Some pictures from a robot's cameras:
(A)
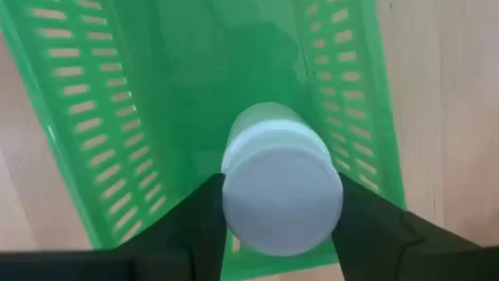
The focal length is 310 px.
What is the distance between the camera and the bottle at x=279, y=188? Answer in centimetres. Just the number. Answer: 8.6
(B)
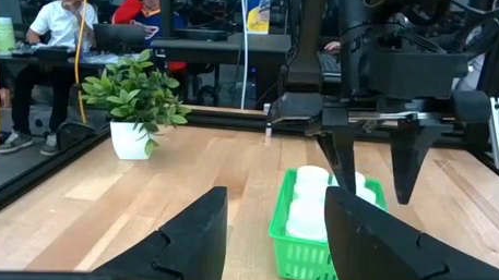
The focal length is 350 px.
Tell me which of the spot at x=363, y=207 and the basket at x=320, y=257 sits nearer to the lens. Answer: spot at x=363, y=207
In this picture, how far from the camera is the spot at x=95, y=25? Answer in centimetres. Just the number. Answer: 237.5
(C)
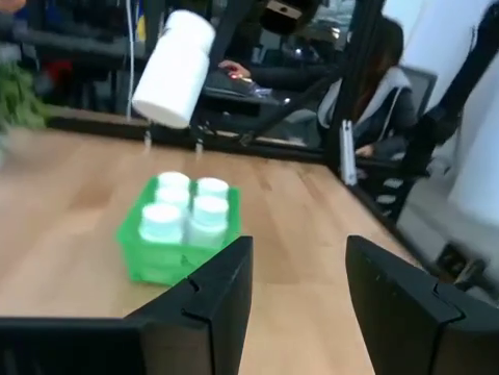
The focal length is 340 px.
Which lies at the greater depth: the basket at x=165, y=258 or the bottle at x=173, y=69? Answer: basket
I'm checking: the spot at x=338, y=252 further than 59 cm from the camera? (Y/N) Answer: N
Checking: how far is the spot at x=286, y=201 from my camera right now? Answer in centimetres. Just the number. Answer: 57.7
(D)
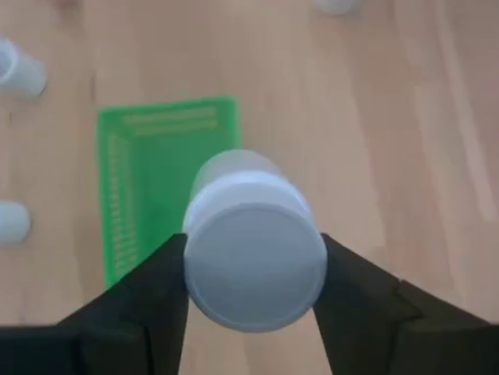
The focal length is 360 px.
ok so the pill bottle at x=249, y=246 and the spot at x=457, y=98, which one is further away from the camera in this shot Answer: spot at x=457, y=98
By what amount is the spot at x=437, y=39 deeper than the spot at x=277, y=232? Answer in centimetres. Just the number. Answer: 24.9
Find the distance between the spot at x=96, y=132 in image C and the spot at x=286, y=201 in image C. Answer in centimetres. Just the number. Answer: 44.2
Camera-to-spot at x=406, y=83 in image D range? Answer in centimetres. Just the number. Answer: 33.6
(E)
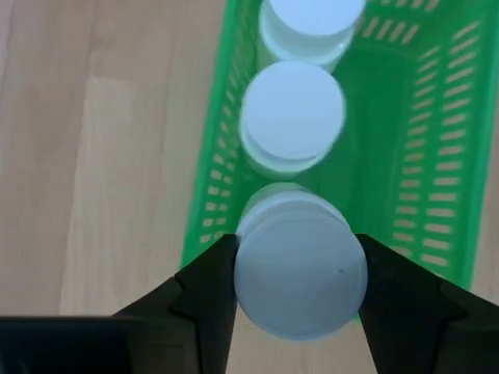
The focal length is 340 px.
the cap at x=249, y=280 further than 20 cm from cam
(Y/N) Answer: N
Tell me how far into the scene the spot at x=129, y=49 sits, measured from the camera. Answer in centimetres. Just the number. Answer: 19.3
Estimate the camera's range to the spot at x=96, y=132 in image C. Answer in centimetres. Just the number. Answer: 72.7
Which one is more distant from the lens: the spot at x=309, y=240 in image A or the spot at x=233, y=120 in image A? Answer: spot at x=233, y=120 in image A
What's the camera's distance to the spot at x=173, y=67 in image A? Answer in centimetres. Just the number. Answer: 14.9
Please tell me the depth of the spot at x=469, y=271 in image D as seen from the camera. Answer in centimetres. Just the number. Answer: 33.3
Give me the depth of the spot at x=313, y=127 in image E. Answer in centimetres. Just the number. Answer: 11.8
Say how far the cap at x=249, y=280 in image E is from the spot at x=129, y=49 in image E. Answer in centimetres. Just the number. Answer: 16.1
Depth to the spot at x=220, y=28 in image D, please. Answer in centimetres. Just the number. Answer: 33.7
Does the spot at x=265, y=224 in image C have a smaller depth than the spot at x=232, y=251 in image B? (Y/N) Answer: N
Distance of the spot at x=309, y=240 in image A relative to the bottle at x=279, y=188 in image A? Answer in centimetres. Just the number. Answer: 1.8
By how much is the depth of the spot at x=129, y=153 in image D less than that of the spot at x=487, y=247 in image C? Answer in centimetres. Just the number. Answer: 198.7
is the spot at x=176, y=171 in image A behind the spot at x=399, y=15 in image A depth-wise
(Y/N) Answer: Y
